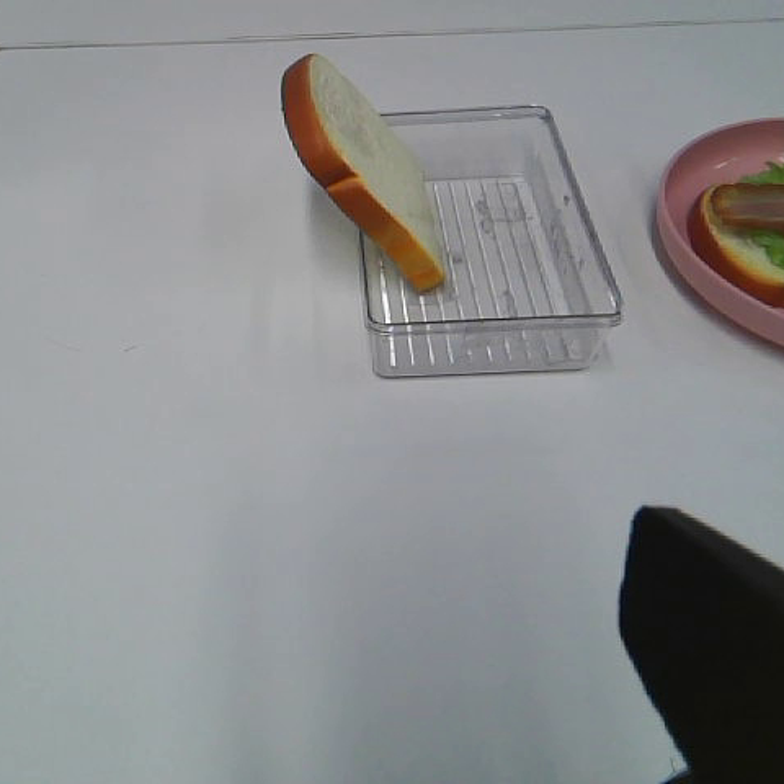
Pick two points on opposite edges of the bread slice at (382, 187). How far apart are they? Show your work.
Actual span ≈ 14.1 cm
Endpoints: (284, 73), (442, 257)
Span in the image = sqrt((442 - 284)^2 + (257 - 73)^2) = 243 px
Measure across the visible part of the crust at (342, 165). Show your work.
Actual span ≈ 14.5 cm
Endpoints: (286, 73), (417, 289)
Span in the image = sqrt((417 - 286)^2 + (289 - 73)^2) = 253 px
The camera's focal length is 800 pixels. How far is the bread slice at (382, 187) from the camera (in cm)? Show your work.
Distance = focal length * actual span / span in the image = 800 * 14.1 / 243 = 46.4 cm
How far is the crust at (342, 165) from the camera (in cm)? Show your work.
Distance = focal length * actual span / span in the image = 800 * 14.5 / 253 = 45.8 cm
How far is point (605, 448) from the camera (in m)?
0.420
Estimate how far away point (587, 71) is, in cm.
65.0
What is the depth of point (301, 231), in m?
0.538
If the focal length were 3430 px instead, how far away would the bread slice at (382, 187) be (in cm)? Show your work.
Distance = focal length * actual span / span in the image = 3430 * 14.1 / 243 = 199.0 cm
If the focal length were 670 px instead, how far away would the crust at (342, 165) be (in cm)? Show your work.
Distance = focal length * actual span / span in the image = 670 * 14.5 / 253 = 38.4 cm
